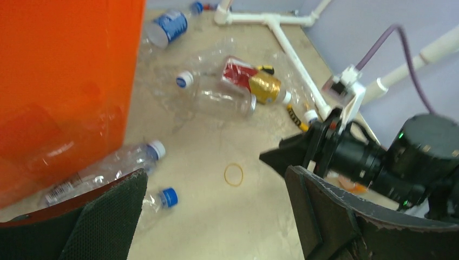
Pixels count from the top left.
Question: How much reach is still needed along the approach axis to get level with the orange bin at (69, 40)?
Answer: Around 7.0 centimeters

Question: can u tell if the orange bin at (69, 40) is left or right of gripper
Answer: Left

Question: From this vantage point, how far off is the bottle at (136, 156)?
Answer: Around 37.9 centimeters

